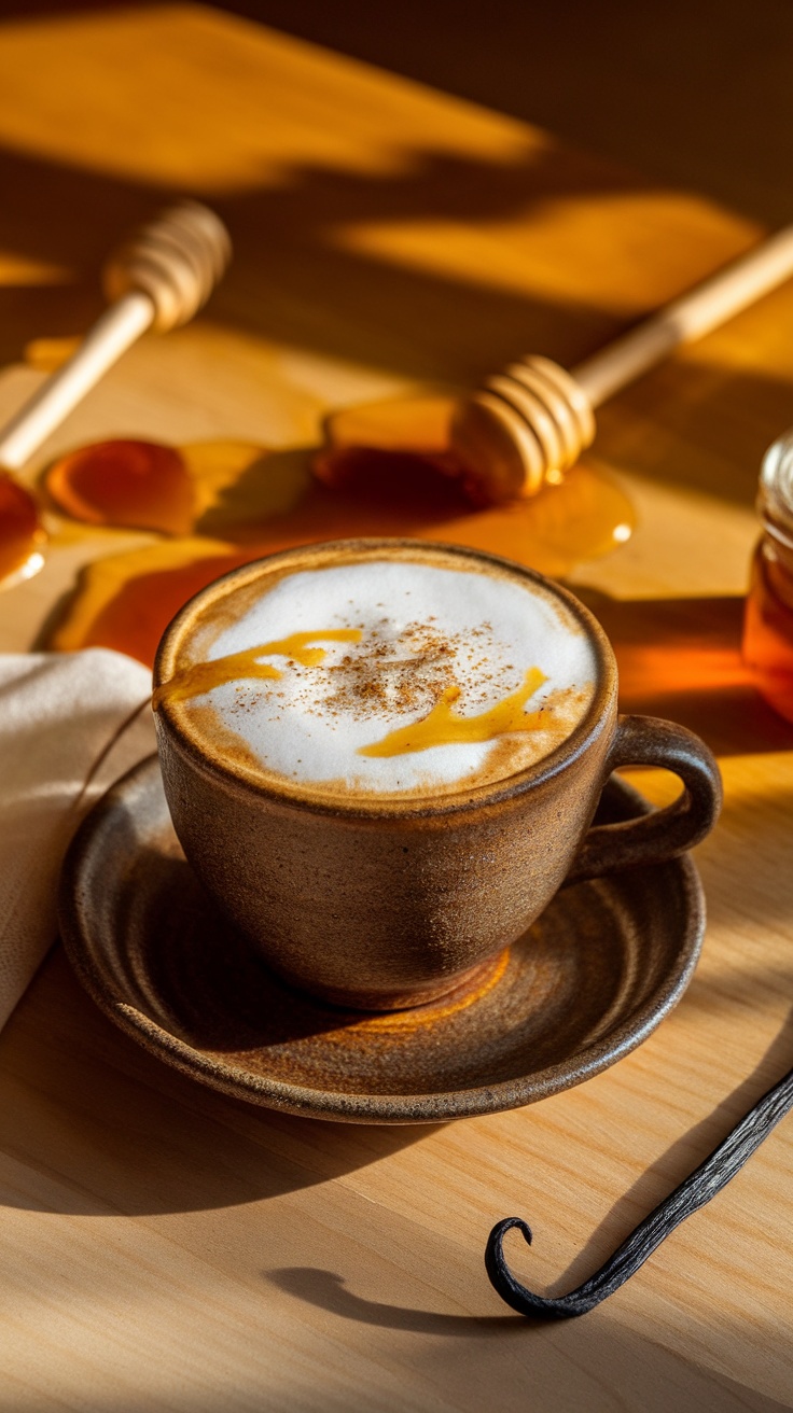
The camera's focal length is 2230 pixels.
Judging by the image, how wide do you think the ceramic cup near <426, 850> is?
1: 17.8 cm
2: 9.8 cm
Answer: 2
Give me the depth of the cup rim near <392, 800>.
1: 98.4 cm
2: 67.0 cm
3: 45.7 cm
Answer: 3
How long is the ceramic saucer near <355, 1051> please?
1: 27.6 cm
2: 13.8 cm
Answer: 2
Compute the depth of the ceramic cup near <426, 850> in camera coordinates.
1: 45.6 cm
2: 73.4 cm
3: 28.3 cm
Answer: 1
